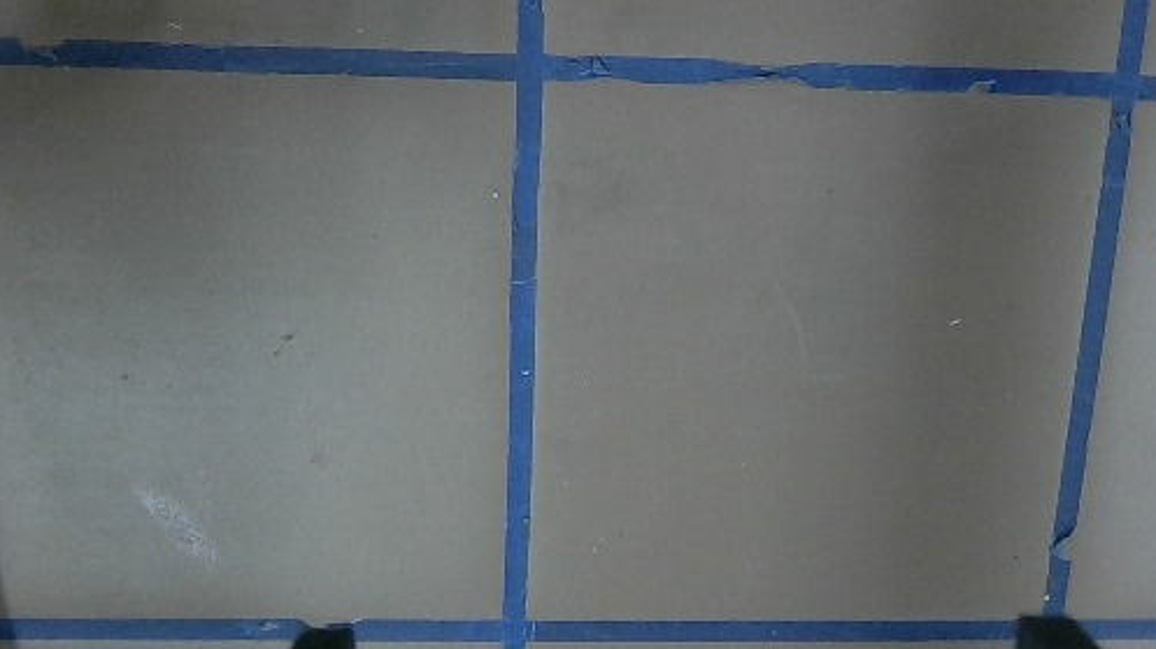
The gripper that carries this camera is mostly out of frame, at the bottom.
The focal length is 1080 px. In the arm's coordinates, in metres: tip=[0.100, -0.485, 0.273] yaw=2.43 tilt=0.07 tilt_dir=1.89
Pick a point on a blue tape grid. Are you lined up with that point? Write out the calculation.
Blue tape grid: pixel (524, 280)
Going straight down, the gripper lands at: (589, 303)
Gap right in the image ≈ -0.026 m
Gap up in the image ≈ 0.010 m
Image right, in the arm's axes = (cos(yaw), sin(yaw)) = (cos(2.43), sin(2.43)) = (-0.757, 0.653)
Image up, in the arm's axes = (-sin(yaw), cos(yaw)) = (-0.653, -0.757)
Move = gap right × image right + gap up × image up = -0.026 × (-0.757, 0.653) + 0.010 × (-0.653, -0.757) = (0.013, -0.025) m
Goal = tip + move = (0.100, -0.485) + (0.013, -0.025) = (0.113, -0.510) m
Distance to move = √(0.013² + (-0.025)²) = 0.028 m
Lined up (within 0.02 m)? 0.028 ≥ 0.02, so no
